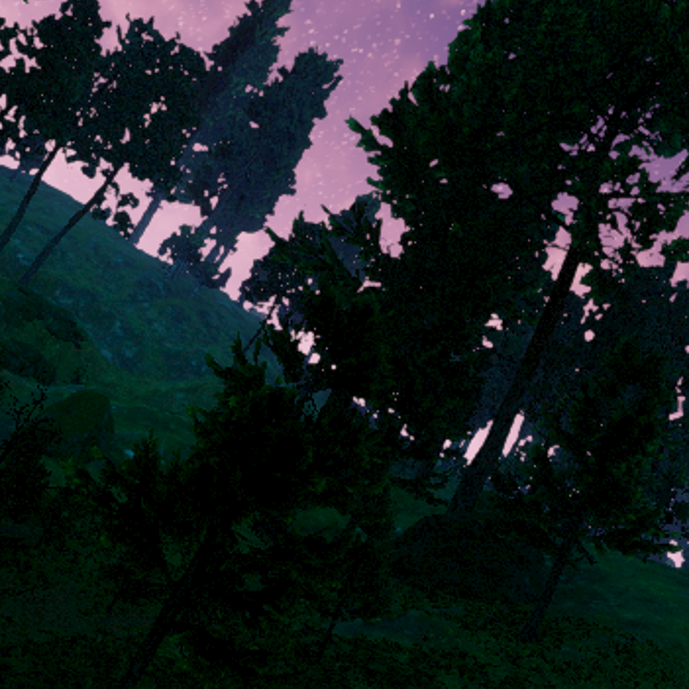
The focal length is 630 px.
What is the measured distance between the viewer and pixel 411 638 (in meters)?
27.7

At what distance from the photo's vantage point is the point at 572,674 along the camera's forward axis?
2780 cm

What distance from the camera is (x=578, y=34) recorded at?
36987 millimetres

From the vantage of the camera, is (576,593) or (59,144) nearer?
(576,593)

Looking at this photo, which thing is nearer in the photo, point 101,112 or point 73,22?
point 73,22

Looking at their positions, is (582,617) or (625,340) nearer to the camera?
(625,340)

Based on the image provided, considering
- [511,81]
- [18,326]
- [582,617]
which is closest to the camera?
[582,617]

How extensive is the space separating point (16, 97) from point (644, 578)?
2891 inches

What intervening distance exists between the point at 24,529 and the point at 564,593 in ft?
102

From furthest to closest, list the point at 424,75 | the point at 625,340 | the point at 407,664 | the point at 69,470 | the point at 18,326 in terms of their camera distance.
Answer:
the point at 18,326 > the point at 424,75 > the point at 625,340 > the point at 407,664 > the point at 69,470

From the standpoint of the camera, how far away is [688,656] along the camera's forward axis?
1296 inches

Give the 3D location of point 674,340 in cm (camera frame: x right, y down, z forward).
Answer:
(4171, -48, 7808)

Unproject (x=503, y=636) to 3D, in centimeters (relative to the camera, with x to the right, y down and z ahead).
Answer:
(763, 1398, 2964)

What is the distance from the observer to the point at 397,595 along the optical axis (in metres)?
35.3

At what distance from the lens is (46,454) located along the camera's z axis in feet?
134

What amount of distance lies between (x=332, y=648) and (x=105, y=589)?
10.1 metres

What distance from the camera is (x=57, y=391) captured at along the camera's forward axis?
52.5 meters

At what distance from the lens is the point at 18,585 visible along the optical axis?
24.7m

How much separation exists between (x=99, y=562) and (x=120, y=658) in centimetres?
1001

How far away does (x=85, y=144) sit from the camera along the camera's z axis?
76.4 meters

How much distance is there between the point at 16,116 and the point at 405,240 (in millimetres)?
44567

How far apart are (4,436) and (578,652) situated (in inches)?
1441

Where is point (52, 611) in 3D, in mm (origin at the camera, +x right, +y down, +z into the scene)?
(-10913, 9996, 23736)
